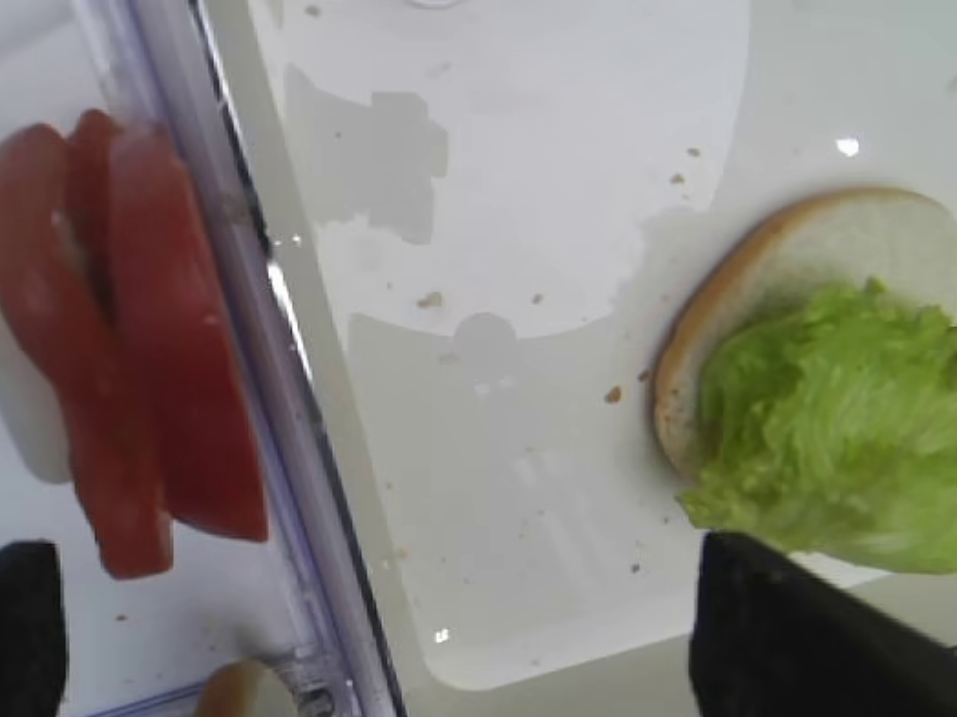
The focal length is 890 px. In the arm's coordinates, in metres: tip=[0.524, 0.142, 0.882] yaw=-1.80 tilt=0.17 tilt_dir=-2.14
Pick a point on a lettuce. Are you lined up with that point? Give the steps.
Lettuce: at (830, 400)
Going straight down, the gripper lands at: (308, 339)
Offset right in the image: about 0.117 m
Offset up in the image: about -0.012 m
Image right, in the arm's axes = (cos(yaw), sin(yaw)) = (cos(-1.80), sin(-1.80)) = (-0.227, -0.974)
Image up, in the arm's axes = (-sin(yaw), cos(yaw)) = (0.974, -0.227)
Move = offset right * image right + offset up * image up = 0.117 * (-0.227, -0.974) + (-0.012) * (0.974, -0.227) = (-0.038, -0.111) m
Goal = tip + move = (0.524, 0.142) + (-0.038, -0.111) = (0.486, 0.031) m
Distance to move = sqrt((-0.038)^2 + (-0.111)^2) = 0.117 m
Lined up (within 0.02 m)? 0.117 >= 0.02, so no
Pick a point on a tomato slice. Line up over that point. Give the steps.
Tomato slice: at (172, 314)
Going straight down, the gripper lands at: (308, 339)
Offset right in the image: about -0.026 m
Offset up in the image: about 0.030 m
Image right, in the arm's axes = (cos(yaw), sin(yaw)) = (cos(-1.80), sin(-1.80)) = (-0.227, -0.974)
Image up, in the arm's axes = (-sin(yaw), cos(yaw)) = (0.974, -0.227)
Move = offset right * image right + offset up * image up = -0.026 * (-0.227, -0.974) + 0.030 * (0.974, -0.227) = (0.035, 0.019) m
Goal = tip + move = (0.524, 0.142) + (0.035, 0.019) = (0.559, 0.161) m
Distance to move = sqrt(0.035^2 + 0.019^2) = 0.040 m
Lined up before moving (within 0.02 m)? 0.040 >= 0.02, so no
